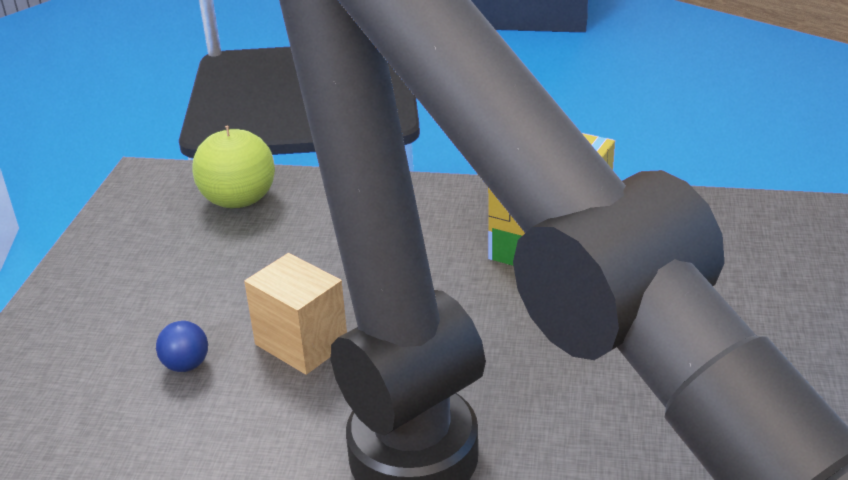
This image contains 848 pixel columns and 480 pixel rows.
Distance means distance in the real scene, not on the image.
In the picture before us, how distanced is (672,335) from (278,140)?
1.47 metres

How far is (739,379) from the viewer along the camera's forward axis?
44.1 centimetres

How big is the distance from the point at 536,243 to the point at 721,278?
0.45 m

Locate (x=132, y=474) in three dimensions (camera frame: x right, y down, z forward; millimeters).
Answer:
(-204, 164, 727)

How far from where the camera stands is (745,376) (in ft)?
1.45

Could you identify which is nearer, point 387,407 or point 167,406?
point 387,407

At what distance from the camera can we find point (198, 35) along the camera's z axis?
134.80 inches

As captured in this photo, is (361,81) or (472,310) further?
(472,310)

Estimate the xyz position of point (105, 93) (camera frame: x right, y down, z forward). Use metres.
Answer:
(-0.948, -0.436, 3.093)

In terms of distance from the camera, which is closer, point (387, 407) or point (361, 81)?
point (361, 81)

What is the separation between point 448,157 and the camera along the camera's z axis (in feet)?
8.88

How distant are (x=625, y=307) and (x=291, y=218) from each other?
1.870ft

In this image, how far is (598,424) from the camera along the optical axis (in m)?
0.75

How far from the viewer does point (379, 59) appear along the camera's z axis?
58.3cm

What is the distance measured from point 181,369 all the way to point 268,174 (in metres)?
0.25

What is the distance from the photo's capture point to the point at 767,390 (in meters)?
0.44

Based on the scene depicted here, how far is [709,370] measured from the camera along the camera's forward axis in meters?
0.45

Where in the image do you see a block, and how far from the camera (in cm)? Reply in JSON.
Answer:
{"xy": [296, 311], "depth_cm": 77.1}
